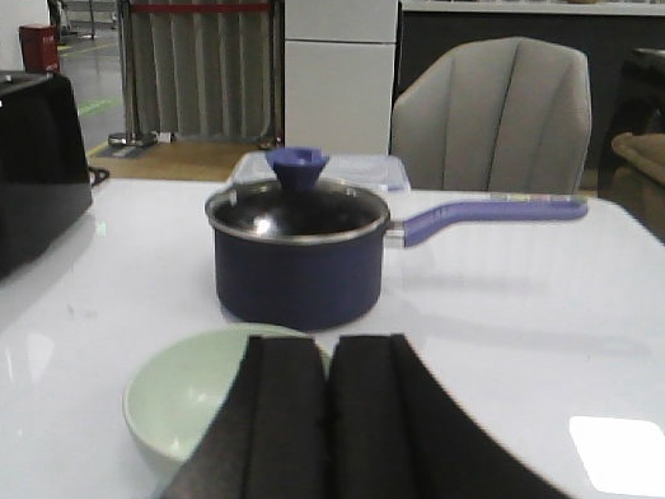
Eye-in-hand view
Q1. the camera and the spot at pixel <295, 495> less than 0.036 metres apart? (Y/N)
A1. N.

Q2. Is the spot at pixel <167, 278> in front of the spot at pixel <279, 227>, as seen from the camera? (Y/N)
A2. N.

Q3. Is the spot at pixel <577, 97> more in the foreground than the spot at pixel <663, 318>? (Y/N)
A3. N.

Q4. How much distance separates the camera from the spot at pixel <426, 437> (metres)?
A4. 0.087

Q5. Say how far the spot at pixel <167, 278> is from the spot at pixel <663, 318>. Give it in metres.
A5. 0.480

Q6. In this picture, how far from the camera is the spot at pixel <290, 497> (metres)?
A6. 0.076

